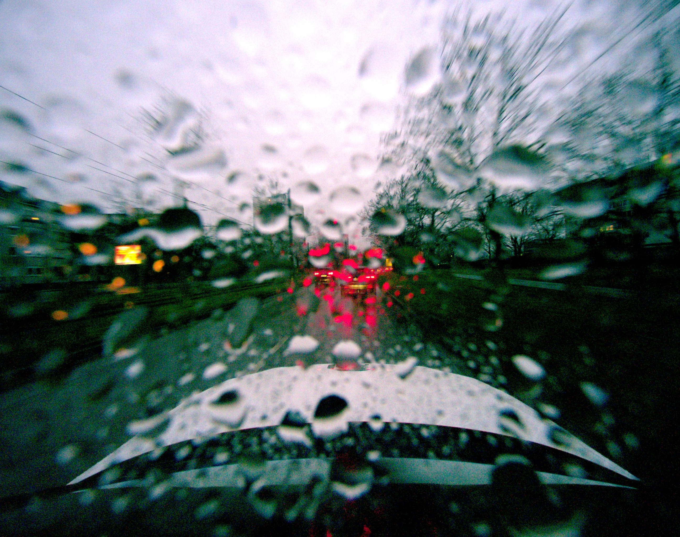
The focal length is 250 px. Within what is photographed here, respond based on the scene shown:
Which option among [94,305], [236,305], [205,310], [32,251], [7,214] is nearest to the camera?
[205,310]

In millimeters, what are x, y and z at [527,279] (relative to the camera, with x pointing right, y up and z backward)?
(13402, -881, -18682)

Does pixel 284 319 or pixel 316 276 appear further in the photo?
pixel 316 276

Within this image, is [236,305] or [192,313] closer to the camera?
[192,313]

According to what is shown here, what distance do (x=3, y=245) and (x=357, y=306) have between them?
175ft

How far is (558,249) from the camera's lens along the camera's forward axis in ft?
138

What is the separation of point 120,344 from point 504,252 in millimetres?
12109

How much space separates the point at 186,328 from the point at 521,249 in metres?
64.4

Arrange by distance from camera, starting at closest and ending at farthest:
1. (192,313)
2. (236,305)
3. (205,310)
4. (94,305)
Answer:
1. (192,313)
2. (205,310)
3. (236,305)
4. (94,305)

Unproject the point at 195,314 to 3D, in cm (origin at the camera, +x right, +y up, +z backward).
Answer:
(-465, -145, -793)

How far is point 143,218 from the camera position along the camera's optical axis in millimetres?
18750

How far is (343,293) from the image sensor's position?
40.6 feet

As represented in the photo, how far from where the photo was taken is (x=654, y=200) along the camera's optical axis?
1332 cm

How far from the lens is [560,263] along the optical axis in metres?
35.5

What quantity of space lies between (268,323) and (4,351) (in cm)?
458

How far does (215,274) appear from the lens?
52524 mm

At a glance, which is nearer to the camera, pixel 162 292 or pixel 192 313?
pixel 192 313

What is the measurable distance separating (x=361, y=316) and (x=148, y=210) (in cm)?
1807

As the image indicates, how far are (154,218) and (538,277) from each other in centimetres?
3021

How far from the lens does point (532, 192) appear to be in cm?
938

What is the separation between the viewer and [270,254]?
18.1 metres

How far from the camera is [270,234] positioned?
59.5ft

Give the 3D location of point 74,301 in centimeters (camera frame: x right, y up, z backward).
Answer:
(-1476, -186, -1389)
